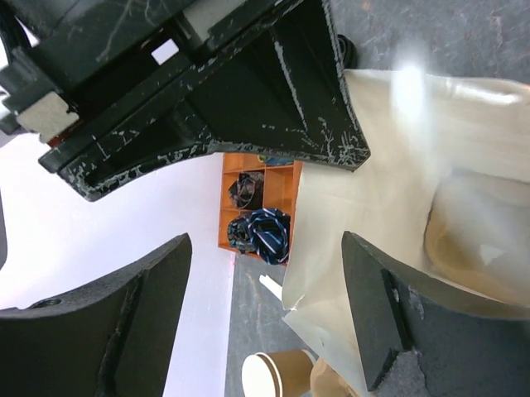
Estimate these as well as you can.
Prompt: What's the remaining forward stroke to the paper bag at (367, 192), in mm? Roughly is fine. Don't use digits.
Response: twenty-six millimetres

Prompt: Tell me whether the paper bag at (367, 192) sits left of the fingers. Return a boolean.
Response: false

